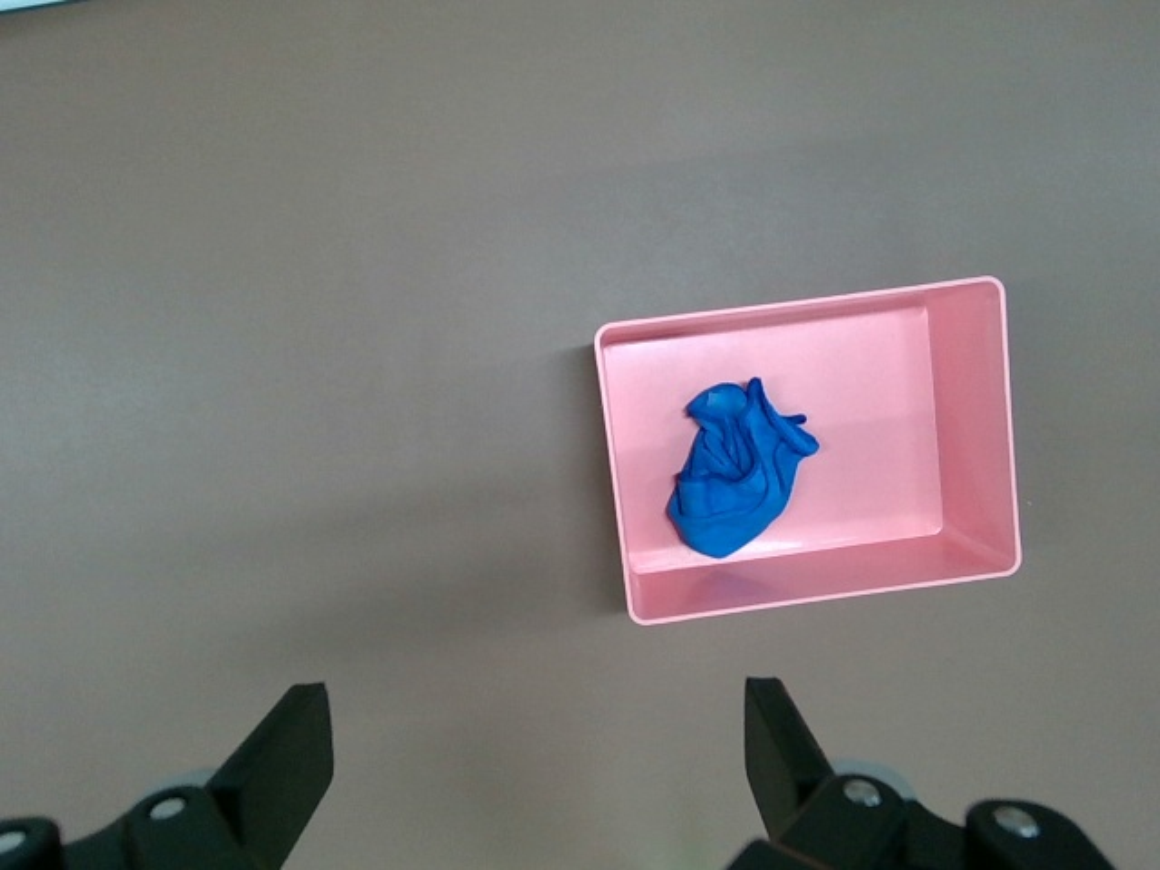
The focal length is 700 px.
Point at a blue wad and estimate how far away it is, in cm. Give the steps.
Position in the image: (734, 470)
Endpoints: (687, 544), (767, 400)
Apparent size = sqrt((767 - 687)**2 + (544 - 400)**2) = 165 px
Real size ~ 14.8 cm
Depth = focal length * real size / apparent size = 700 * 14.8 / 165 = 62.8 cm
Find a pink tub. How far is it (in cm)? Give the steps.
Position in the image: (972, 425)
Endpoints: (612, 476), (1013, 426)
Apparent size = sqrt((1013 - 612)**2 + (476 - 426)**2) = 404 px
Real size ~ 33.1 cm
Depth = focal length * real size / apparent size = 700 * 33.1 / 404 = 57.4 cm
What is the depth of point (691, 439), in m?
0.64
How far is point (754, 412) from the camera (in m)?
0.62
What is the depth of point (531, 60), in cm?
60.1
